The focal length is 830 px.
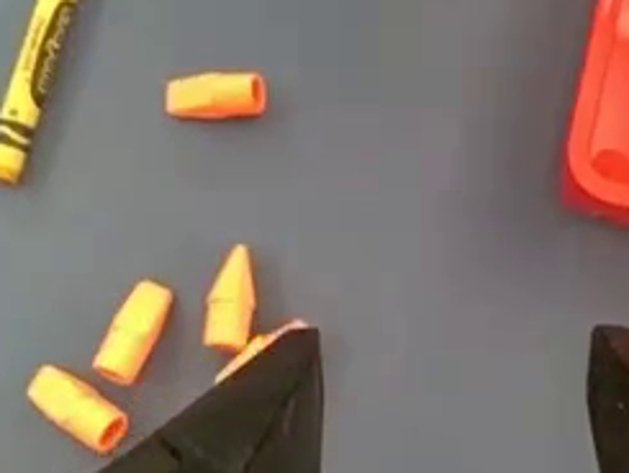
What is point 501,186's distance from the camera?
21.0 centimetres

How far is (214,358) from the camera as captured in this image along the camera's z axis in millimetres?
202

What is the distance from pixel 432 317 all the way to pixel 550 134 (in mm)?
57

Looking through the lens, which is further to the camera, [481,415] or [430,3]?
[430,3]

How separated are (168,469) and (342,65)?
16.1 cm

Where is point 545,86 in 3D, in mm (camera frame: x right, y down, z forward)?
(61, -39, 215)

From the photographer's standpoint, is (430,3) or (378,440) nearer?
(378,440)

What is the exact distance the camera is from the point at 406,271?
206 millimetres

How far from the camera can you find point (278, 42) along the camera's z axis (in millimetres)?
218

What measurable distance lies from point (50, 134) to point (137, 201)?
0.092ft

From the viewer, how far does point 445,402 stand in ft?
0.65

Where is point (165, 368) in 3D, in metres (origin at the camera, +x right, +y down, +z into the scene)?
(-0.035, 0.031, 0.202)

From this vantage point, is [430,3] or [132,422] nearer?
[132,422]

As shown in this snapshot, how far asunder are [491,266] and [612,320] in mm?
33

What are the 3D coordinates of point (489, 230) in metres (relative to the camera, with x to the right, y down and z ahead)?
(0.044, -0.002, 0.207)

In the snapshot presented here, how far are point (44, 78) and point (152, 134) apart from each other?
0.096 feet

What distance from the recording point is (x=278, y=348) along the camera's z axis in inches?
3.89

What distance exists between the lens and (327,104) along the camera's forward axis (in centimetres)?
21.5

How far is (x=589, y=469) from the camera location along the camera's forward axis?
196mm

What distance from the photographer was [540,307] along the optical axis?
0.20m
